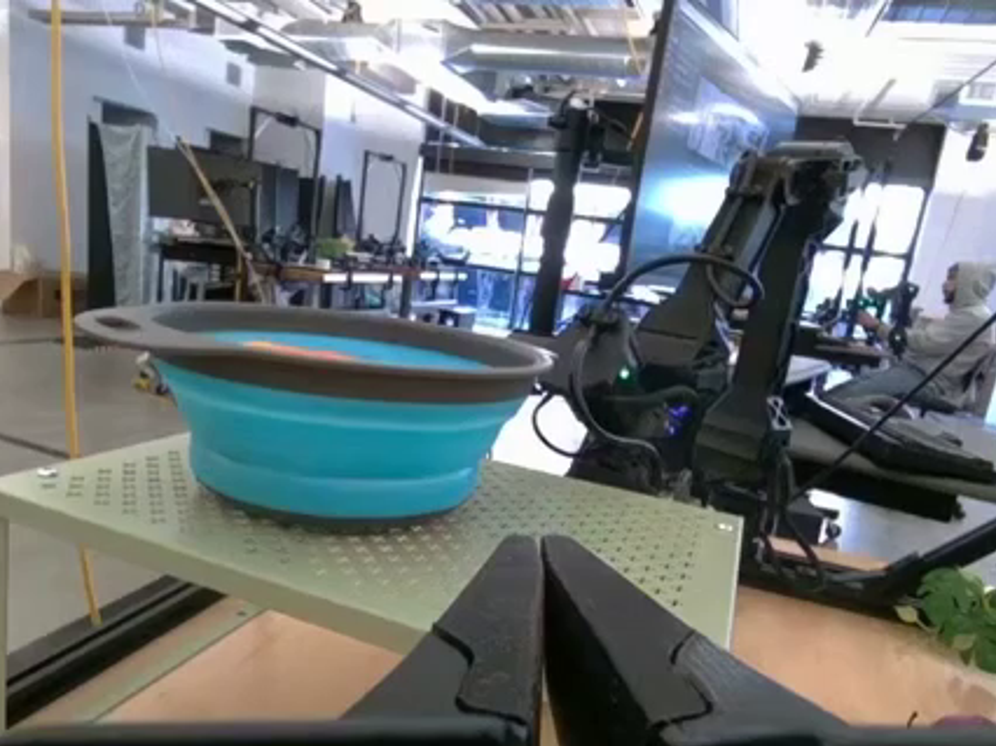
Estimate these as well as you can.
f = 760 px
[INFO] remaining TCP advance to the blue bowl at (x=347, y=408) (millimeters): 180
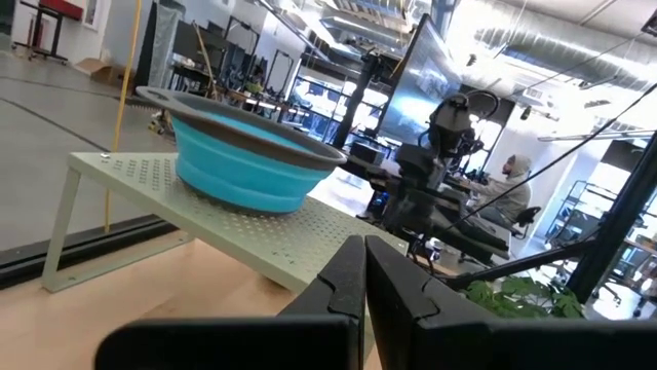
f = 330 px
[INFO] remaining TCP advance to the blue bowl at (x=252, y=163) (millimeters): 179
